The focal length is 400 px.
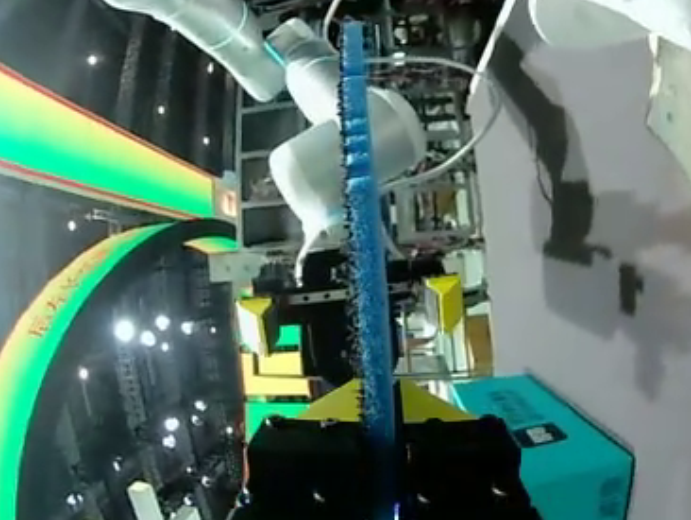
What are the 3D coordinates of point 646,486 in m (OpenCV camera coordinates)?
(0.274, 0.228, 0.254)

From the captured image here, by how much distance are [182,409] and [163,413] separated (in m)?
0.442

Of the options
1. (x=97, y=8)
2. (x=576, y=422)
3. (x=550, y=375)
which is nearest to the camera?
(x=576, y=422)

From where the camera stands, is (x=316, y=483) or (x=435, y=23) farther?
(x=435, y=23)

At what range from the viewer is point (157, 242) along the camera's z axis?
189.50 inches

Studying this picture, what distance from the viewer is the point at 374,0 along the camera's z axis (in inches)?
90.89

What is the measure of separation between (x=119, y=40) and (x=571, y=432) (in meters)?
6.107

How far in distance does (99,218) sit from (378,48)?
4156 millimetres

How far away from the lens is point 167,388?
5390 mm

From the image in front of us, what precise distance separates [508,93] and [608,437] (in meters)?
0.551

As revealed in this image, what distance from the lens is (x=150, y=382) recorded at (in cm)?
505.9

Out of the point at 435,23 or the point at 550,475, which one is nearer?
the point at 550,475

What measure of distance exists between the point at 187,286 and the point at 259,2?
15.539 ft

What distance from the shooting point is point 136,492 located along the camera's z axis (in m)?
4.032

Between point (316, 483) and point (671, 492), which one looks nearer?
point (316, 483)

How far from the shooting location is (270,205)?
7.560 feet

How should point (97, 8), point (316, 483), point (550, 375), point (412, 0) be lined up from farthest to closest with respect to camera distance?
point (97, 8), point (412, 0), point (550, 375), point (316, 483)

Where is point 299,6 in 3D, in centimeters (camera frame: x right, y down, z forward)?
(-37.1, -170.4, 232.4)

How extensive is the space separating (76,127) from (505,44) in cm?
456.6

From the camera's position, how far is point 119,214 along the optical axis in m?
4.764

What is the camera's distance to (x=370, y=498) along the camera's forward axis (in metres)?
0.088

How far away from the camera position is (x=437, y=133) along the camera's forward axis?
2.427m

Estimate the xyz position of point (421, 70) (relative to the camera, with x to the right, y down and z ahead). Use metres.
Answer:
(0.466, -1.212, 2.330)
